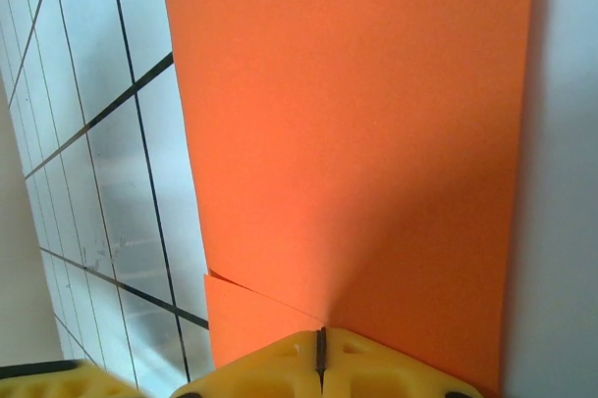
1. How far forward must the end effector still travel before its fingertips draw level with the bright orange paper sheet at x=352, y=96?
1.0 cm
2. Based on the wrist camera, what up or down move of the end effector aligns it with the bright orange paper sheet at x=352, y=96?
up by 5.8 cm
